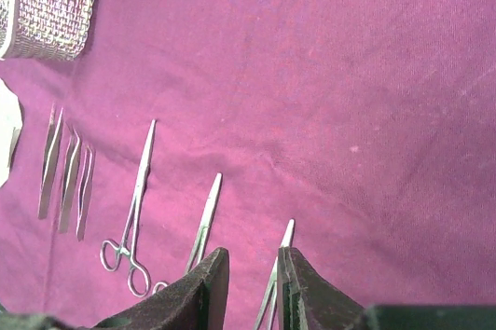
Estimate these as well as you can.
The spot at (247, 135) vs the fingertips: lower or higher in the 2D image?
Higher
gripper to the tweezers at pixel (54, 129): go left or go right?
Left
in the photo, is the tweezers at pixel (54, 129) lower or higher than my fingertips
Higher
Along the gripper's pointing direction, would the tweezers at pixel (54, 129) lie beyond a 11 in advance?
No
